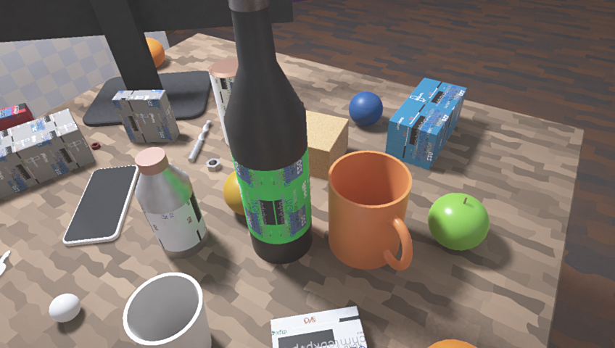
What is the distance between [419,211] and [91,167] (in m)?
0.50

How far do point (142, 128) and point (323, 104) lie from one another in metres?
0.31

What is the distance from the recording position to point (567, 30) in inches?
89.82

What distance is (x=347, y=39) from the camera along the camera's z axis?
231.5 cm

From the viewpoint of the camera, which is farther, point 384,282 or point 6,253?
point 6,253

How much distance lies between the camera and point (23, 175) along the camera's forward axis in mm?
550

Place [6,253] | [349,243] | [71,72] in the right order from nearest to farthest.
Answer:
[349,243]
[6,253]
[71,72]

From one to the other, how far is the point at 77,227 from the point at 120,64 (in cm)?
30.6

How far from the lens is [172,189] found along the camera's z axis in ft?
1.30

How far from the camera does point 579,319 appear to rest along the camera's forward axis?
993 millimetres

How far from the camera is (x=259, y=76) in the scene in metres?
0.30

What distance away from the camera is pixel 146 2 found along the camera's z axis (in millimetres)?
614

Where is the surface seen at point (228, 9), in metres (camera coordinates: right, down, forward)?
(-0.132, -0.274, 0.631)

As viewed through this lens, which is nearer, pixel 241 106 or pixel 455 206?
pixel 241 106

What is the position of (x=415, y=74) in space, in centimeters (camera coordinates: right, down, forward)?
(56.0, -51.9, 196.9)

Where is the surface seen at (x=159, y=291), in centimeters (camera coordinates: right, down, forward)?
(-13.8, 10.9, 35.3)

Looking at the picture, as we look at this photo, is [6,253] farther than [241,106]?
Yes

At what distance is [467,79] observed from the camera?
191.0 cm

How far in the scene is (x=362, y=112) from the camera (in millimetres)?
605

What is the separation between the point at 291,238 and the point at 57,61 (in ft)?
2.48

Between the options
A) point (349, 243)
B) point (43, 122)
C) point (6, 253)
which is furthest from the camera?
point (43, 122)

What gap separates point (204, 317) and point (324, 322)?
0.372ft

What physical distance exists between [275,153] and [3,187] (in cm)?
46.0
